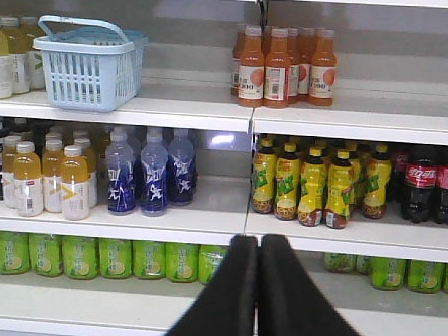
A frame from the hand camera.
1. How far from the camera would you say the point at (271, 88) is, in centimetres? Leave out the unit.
122.5
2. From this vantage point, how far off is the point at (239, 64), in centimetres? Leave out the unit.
123.0
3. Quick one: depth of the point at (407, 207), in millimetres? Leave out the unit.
1314
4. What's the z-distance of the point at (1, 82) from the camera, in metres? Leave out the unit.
1.199
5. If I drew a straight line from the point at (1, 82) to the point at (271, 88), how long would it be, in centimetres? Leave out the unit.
63.5
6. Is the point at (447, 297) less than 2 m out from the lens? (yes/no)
Yes
